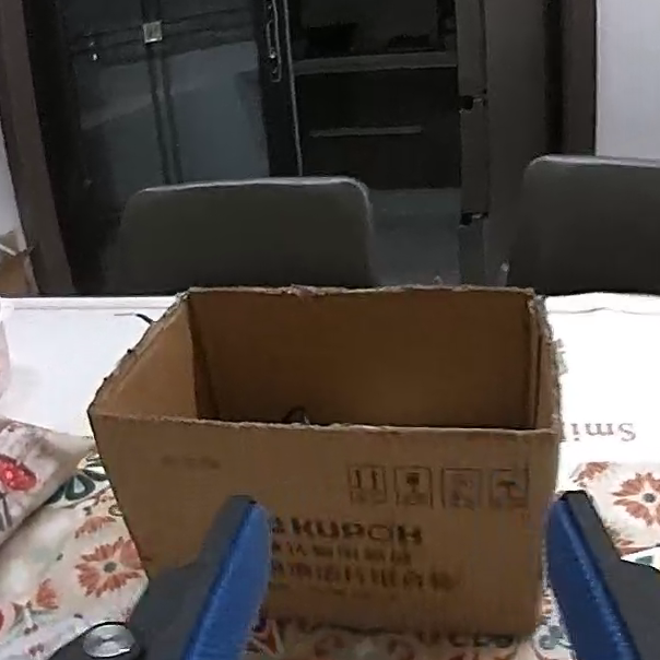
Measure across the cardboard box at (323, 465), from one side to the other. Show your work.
Actual span ~ 20.0 cm
Edge pixels: (319, 619), (329, 291)
Span in the image = sqrt((329 - 319)**2 + (619 - 291)**2) = 328 px
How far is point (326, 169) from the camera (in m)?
3.479
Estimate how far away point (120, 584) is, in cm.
39.6
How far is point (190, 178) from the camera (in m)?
1.725
